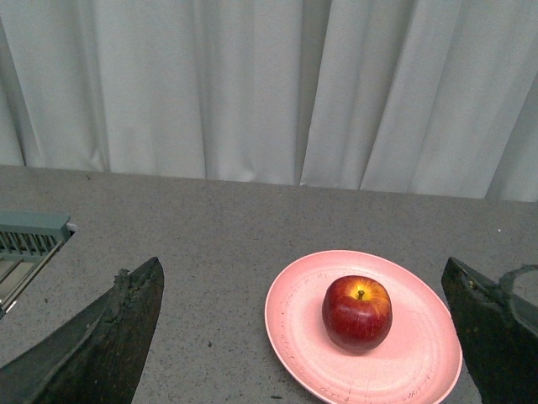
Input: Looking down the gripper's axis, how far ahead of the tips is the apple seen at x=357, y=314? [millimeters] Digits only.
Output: 168
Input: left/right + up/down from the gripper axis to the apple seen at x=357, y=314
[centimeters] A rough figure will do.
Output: 8 right; 21 down
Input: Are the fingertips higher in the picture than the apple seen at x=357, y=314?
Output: yes
